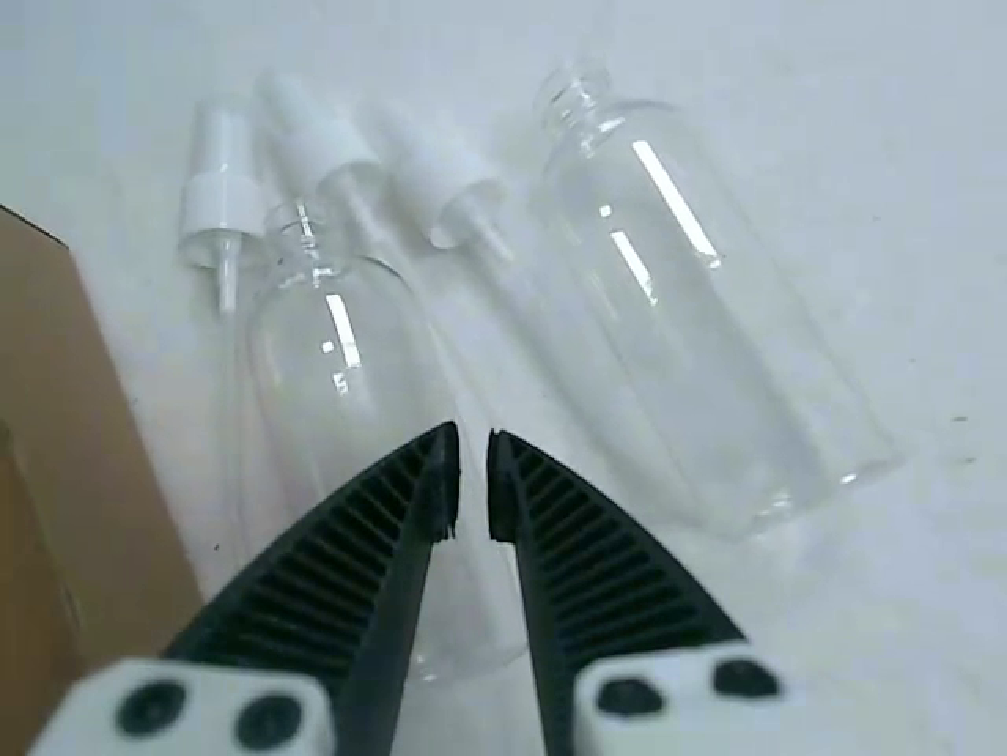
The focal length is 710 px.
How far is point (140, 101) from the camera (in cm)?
22.0
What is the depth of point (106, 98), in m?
0.22
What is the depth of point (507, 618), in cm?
16.9
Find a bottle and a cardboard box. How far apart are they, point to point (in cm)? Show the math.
Bottle: at (763, 426), depth ≈ 17.3 cm
Cardboard box: at (99, 589), depth ≈ 14.0 cm
Difference in the image plane ≈ 14.5 cm
Depth difference = 17.3 - 14.0 = 3.3 cm
Straight-line distance = √(difference in the image plane² + depth difference²) = √(14.5² + 3.3²) = 14.9 cm
